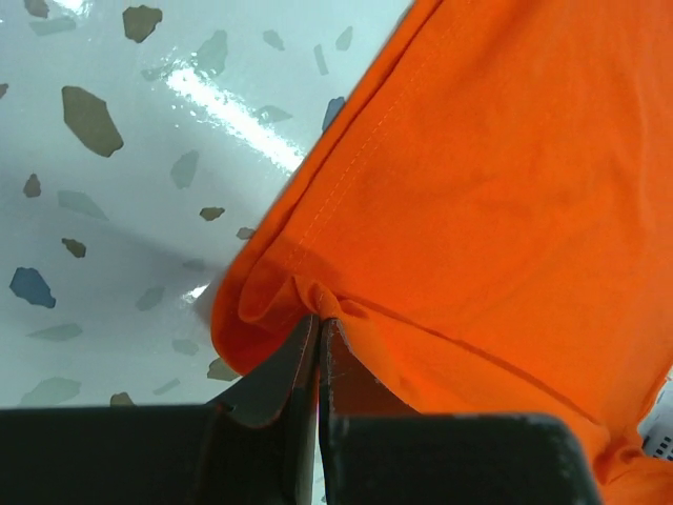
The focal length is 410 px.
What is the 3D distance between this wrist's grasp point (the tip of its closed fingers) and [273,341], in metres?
0.036

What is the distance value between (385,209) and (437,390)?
0.128 metres

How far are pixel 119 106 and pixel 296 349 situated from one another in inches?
3.62

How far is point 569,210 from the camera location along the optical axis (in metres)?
0.268

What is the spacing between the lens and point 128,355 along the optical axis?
0.500 feet

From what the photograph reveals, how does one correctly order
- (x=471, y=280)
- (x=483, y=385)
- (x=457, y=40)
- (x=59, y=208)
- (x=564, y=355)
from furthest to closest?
1. (x=564, y=355)
2. (x=483, y=385)
3. (x=471, y=280)
4. (x=457, y=40)
5. (x=59, y=208)

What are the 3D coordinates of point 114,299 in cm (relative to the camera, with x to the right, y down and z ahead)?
(-8.1, 1.5, 14.3)

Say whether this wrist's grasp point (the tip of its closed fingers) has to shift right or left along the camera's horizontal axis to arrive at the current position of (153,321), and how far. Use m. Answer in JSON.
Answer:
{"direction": "left", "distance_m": 0.063}

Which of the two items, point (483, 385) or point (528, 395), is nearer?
point (483, 385)

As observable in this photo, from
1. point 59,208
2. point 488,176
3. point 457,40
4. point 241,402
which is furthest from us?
point 488,176

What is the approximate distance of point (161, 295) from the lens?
0.496 ft

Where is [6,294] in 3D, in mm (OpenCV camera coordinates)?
(-105, 12, 126)

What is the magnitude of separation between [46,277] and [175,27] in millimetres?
89

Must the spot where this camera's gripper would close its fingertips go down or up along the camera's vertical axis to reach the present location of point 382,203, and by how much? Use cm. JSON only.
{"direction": "up", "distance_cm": 4.8}

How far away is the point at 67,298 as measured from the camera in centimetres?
13.5

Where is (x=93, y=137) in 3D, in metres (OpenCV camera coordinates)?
(-0.076, -0.036, 0.124)

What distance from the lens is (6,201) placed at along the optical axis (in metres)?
0.118

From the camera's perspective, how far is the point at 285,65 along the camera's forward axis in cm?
14.7

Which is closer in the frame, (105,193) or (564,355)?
(105,193)

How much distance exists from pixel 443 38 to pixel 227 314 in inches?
5.82

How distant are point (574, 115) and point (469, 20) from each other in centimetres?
10.5

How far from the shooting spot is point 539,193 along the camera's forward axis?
0.806 feet

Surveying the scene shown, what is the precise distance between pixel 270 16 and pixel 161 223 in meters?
0.080

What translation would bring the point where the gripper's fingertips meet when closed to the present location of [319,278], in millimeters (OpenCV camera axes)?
(-3, -14, 34)

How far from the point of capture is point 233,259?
0.530 feet

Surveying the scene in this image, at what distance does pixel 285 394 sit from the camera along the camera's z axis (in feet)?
0.261

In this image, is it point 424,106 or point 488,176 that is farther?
point 488,176
